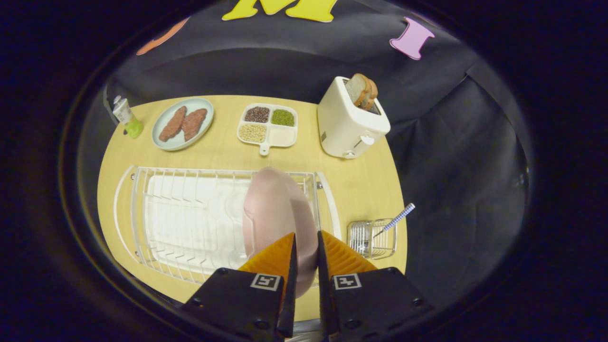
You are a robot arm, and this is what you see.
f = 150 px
What is the distance between the camera and the white toaster at column 350, row 121? Give it in m. Leave out the unit. 0.304
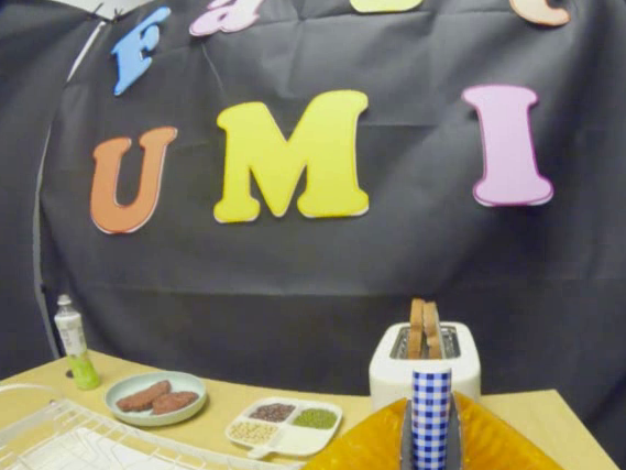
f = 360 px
What is the distance between the camera and the point at column 354, row 359? Give it in m. Leave out the unit. 0.678
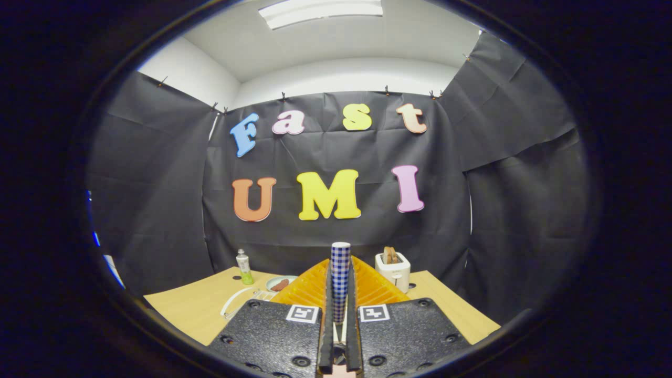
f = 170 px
What is the distance between the camera and the point at column 283, row 86? Give it in m. Leave out the unit. 1.314
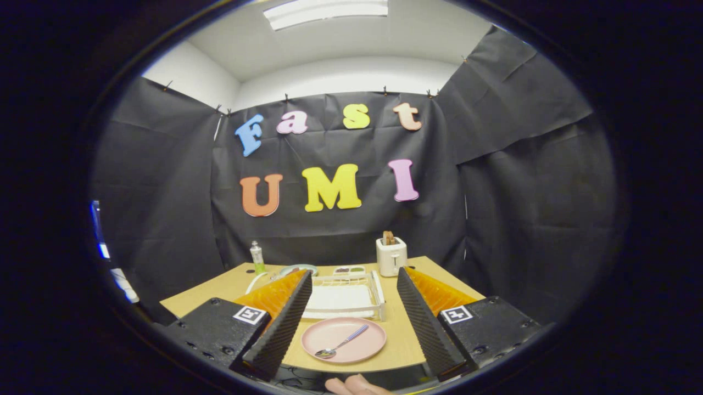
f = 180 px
What is the distance between the camera and the point at column 258, row 232? Give it in m. Leave out the unit. 1.030
